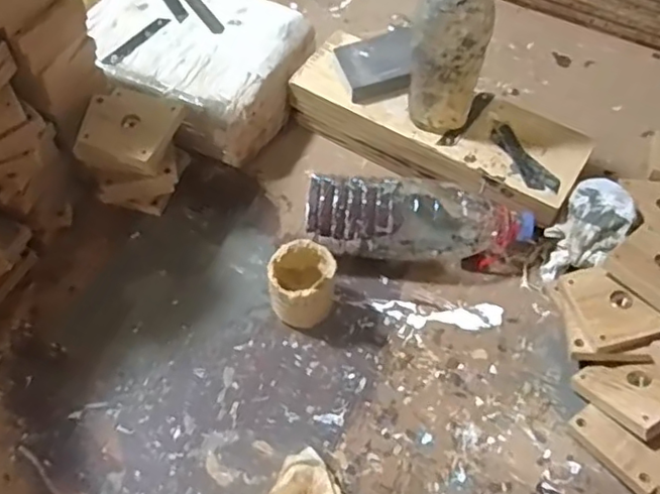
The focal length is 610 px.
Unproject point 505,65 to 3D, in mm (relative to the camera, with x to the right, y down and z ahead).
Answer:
(236, -249, 837)

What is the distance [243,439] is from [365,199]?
0.861ft

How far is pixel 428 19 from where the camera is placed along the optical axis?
0.57 m

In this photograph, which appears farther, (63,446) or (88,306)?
(88,306)

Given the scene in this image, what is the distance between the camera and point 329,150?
0.76m

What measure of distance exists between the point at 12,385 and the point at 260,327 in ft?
0.82

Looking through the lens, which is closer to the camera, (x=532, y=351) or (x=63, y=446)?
(x=63, y=446)

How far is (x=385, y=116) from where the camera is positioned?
69.6cm

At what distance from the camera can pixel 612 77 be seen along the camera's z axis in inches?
32.39

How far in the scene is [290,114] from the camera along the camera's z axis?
78.1 centimetres

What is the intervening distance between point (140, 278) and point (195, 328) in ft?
0.29

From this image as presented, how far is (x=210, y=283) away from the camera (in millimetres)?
664

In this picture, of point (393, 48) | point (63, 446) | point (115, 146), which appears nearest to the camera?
point (63, 446)

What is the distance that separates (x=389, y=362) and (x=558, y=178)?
26.3 cm

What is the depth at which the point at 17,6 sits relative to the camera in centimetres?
51.5

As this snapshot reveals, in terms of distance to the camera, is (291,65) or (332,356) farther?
(291,65)

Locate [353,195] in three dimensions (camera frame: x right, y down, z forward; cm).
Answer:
(2.3, -5.4, 62.6)

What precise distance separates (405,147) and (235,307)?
0.26 metres

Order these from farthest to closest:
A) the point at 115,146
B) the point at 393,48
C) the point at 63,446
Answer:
the point at 393,48 → the point at 115,146 → the point at 63,446

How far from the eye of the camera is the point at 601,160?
0.76 meters

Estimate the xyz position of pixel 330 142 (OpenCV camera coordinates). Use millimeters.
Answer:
(-1, -132, 766)

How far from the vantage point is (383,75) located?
69.9 centimetres

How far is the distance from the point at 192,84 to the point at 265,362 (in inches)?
12.76
